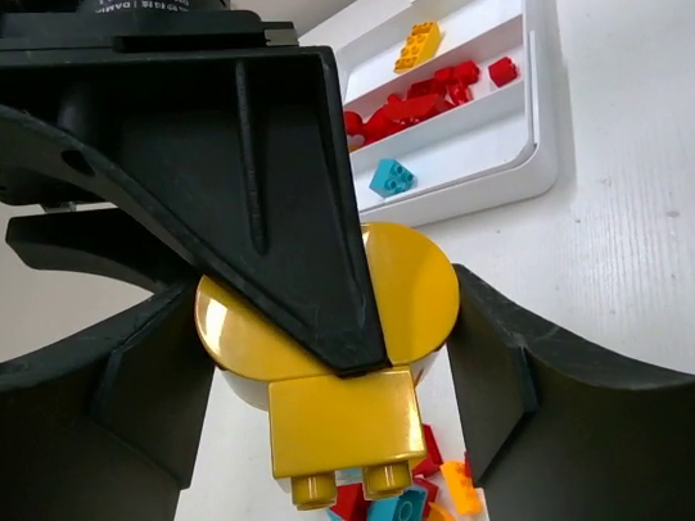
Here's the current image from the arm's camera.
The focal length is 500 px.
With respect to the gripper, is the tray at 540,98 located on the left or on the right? Looks like right.
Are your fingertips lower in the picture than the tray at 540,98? Yes.
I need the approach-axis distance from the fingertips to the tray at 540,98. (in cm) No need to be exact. Around 24 cm to go.
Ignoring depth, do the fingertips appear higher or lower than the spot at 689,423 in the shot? In the shot, the fingertips appear higher than the spot at 689,423.
